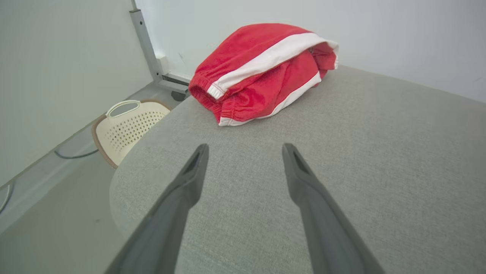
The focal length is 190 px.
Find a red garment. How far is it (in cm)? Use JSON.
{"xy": [274, 59], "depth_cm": 26.3}
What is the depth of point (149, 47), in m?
0.848
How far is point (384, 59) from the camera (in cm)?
53.0
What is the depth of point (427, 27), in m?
0.443
